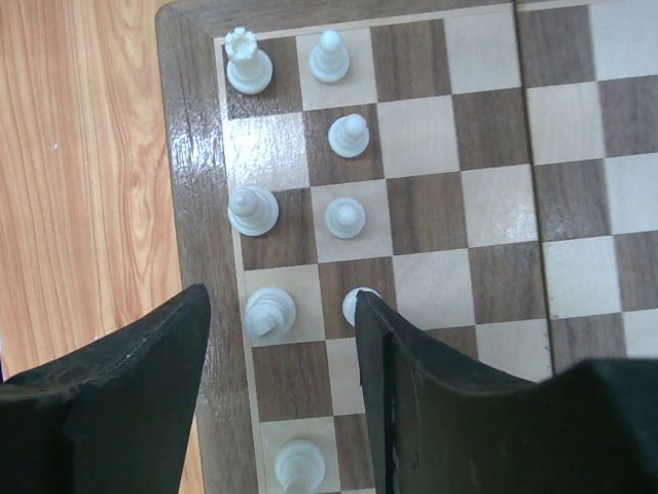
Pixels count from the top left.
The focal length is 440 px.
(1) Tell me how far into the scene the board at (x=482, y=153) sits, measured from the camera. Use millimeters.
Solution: 179 millimeters
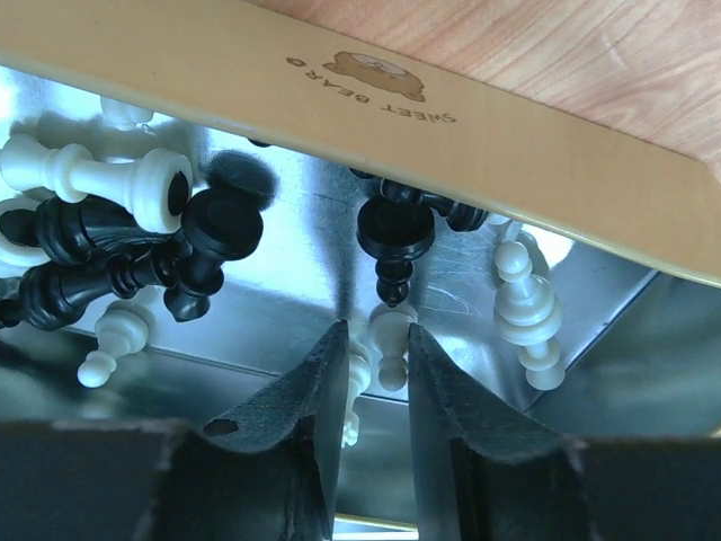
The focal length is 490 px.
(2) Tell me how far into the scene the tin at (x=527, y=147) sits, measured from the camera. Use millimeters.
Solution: 88 millimeters
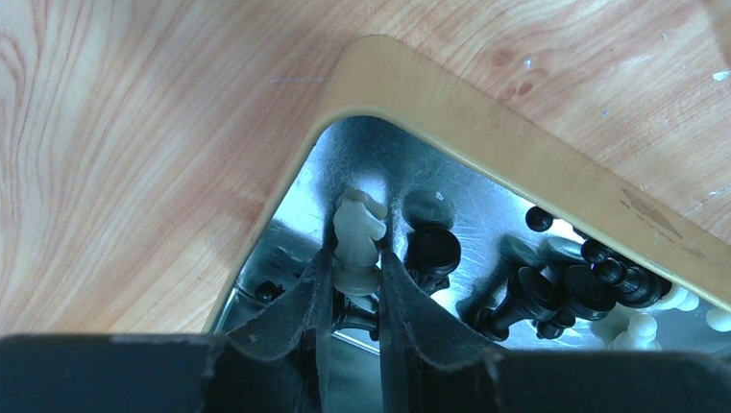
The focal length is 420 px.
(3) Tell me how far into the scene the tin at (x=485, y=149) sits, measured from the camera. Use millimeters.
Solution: 81 millimeters
